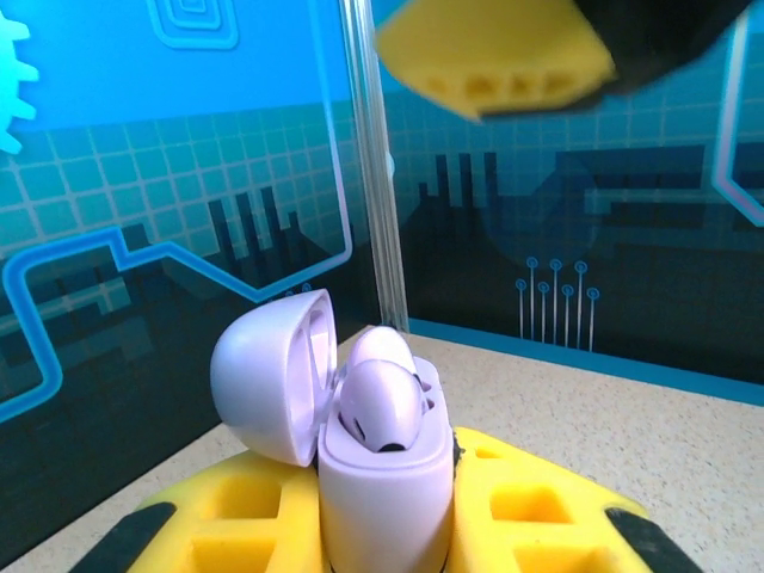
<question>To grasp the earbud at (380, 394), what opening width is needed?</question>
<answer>0.012 m wide.</answer>
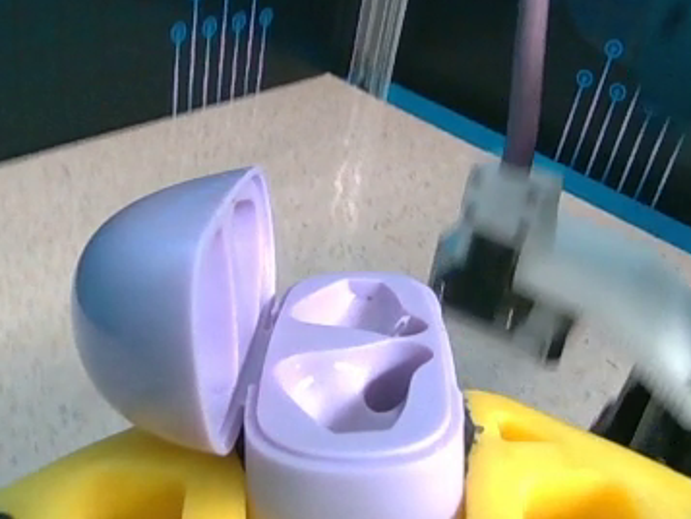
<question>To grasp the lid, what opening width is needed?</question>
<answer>0.019 m wide.</answer>
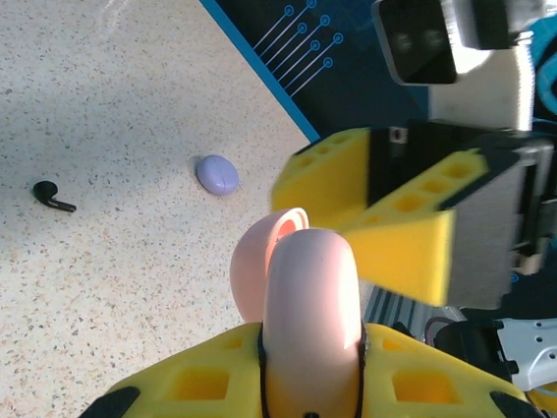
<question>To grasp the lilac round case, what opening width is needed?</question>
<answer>0.047 m wide.</answer>
